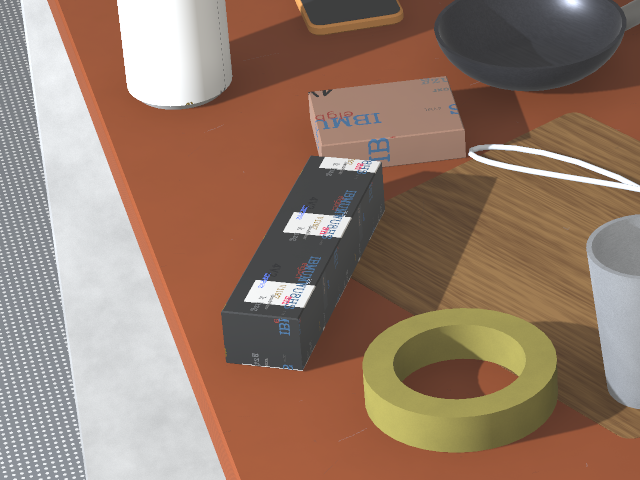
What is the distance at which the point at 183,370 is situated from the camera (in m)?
2.470

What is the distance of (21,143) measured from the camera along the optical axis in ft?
12.380

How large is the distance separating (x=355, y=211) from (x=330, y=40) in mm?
303

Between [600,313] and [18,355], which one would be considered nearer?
[600,313]

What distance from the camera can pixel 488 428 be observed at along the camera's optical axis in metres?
1.568

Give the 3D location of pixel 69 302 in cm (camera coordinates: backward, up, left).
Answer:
(-240.7, -5.3, 21.4)

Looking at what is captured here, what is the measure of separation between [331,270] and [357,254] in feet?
0.189

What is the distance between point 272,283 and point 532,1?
415 millimetres

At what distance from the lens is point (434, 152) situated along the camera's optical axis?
1849 mm

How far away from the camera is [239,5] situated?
2067 millimetres

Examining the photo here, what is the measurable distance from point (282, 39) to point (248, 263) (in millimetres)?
301

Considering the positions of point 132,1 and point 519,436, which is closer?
point 519,436

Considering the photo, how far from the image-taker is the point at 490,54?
1967 millimetres

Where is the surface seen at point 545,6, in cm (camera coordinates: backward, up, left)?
(-198.8, 16.5, -15.9)

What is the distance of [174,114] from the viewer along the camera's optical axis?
193.2 centimetres

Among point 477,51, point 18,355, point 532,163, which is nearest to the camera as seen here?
point 532,163

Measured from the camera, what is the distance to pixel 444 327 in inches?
64.62
